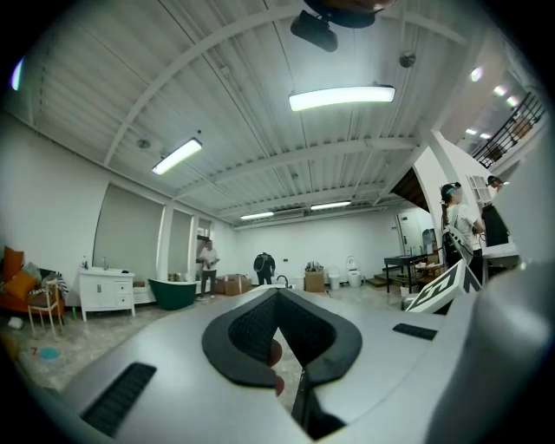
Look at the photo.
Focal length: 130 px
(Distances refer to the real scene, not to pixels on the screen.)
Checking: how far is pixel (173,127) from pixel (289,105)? The distance is about 5.4 ft.
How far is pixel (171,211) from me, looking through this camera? 9.9 ft from the camera.
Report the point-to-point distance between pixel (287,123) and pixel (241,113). roughly 2.1 ft
